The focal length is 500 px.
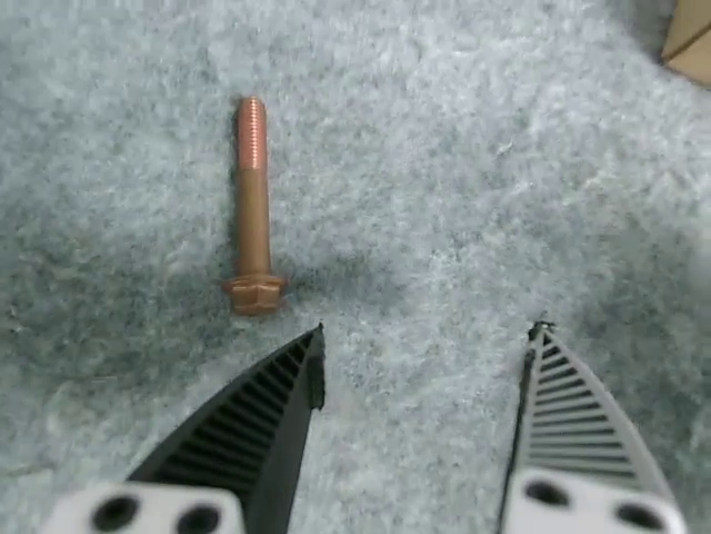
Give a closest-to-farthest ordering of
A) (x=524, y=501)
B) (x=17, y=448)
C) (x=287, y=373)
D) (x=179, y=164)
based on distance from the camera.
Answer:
(x=524, y=501) < (x=287, y=373) < (x=17, y=448) < (x=179, y=164)

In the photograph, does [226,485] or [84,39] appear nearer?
[226,485]

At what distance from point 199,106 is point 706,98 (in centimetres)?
20.6

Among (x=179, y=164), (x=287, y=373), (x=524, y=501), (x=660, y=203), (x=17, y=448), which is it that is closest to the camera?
(x=524, y=501)

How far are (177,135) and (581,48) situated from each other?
16.4cm

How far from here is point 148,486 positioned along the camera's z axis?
0.251 feet

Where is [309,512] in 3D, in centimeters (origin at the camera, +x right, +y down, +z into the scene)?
(-1.4, 7.6, 15.5)

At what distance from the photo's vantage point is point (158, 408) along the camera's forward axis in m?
0.154

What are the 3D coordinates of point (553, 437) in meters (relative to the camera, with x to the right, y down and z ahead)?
(0.035, 0.030, 0.088)

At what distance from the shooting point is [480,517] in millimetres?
161

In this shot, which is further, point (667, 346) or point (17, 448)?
point (667, 346)

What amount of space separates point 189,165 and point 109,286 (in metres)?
0.048

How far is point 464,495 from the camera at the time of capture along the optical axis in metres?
0.162

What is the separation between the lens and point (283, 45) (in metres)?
0.187

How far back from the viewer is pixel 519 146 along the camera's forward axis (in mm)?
193

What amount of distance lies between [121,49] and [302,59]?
0.209ft

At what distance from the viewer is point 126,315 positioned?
0.158m

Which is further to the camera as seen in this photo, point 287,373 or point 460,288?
point 460,288

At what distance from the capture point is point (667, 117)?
0.206 m

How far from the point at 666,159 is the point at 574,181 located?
0.139ft

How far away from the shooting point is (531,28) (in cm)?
20.6

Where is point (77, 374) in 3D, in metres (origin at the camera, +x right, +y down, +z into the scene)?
(-0.084, 0.033, 0.153)

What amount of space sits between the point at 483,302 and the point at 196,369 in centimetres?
9.9
